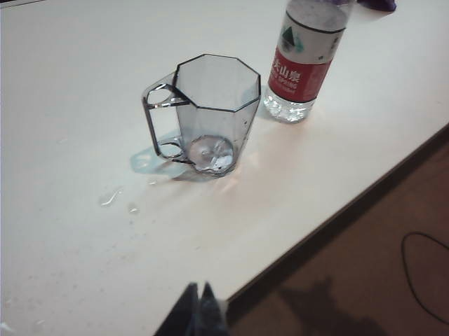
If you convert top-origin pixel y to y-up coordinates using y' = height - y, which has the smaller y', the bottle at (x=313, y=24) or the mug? the mug
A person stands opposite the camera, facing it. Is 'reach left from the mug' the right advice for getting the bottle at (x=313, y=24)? yes
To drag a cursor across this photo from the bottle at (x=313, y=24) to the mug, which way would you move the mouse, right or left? left
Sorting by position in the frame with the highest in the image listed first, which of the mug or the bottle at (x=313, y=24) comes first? the bottle
